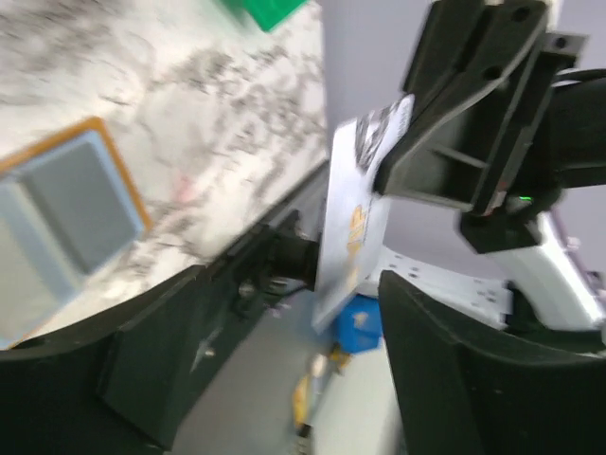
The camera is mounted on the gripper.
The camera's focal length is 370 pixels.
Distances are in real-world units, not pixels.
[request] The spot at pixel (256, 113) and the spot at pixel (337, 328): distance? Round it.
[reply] About 62 centimeters
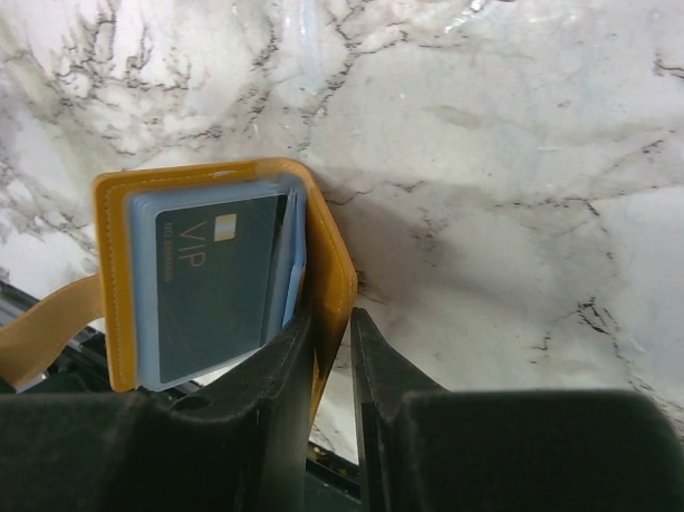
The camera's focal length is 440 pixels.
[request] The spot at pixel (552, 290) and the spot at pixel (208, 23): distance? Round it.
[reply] About 17 centimeters
